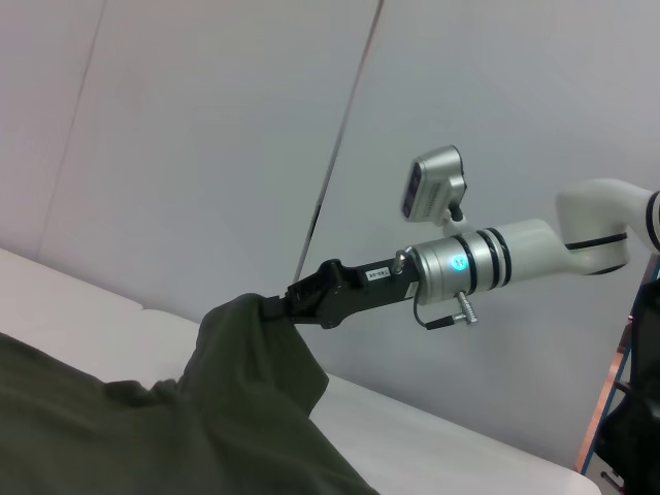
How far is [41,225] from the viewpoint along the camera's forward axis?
93.4 cm

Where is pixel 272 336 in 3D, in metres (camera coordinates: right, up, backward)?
(-0.046, -0.077, -0.570)

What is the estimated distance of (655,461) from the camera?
191.2 cm

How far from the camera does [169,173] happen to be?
886mm

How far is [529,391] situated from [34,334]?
56.6 centimetres

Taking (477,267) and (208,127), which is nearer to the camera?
(477,267)

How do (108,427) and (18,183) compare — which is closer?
(108,427)

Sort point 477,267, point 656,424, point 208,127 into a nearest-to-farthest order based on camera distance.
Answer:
point 477,267
point 208,127
point 656,424

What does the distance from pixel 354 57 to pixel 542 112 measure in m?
0.247

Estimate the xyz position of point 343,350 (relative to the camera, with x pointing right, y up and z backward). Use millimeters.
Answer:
(27, -129, -825)

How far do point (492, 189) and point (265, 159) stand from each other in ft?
0.984

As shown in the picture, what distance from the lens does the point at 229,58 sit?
33.99 inches

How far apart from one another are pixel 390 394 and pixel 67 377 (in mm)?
416

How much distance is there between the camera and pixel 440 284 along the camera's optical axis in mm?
555

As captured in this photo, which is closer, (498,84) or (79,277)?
(498,84)

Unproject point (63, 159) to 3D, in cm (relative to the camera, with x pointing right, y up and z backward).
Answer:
(-37.9, 13.5, -92.5)

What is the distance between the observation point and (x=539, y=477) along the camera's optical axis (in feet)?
2.227

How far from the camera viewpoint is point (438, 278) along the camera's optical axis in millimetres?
553

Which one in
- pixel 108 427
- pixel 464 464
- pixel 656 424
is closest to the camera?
pixel 108 427

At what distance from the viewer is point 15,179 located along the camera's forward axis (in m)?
0.942

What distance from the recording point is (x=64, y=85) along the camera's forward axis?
3.027 ft

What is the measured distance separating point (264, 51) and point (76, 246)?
39.1 cm

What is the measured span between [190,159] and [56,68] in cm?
25.1
